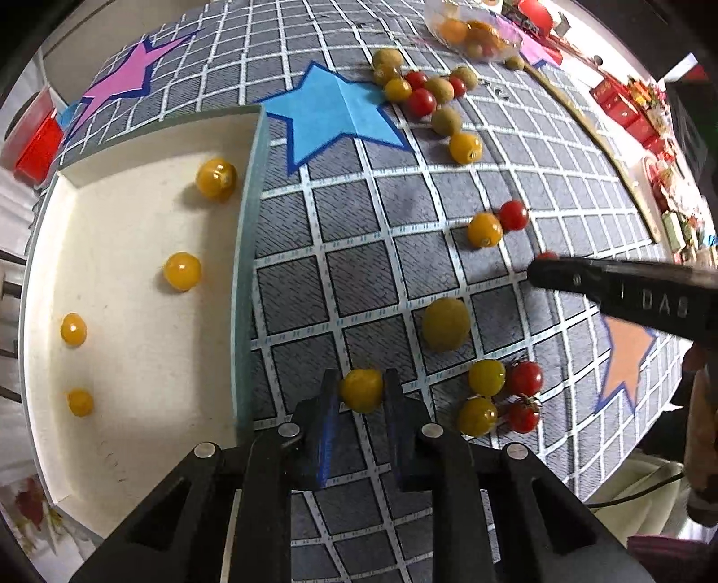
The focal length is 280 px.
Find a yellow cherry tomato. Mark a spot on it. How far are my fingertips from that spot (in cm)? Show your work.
Where the fingertips would meet: at (361, 377), depth ≈ 13.1 cm
Yellow cherry tomato: at (361, 389), depth ≈ 11.5 cm
Ahead = object depth − fingertip depth = 11.5 − 13.1 = -1.6 cm
Right of the fingertips ≈ 0.0 cm
Down from the fingertips ≈ 0.1 cm
Distance = √(ahead² + right² + down²) = √((-1.6)² + 0.0² + 0.1²) = 1.6 cm
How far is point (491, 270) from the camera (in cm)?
16.3
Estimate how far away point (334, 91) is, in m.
0.172
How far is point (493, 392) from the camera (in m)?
0.138
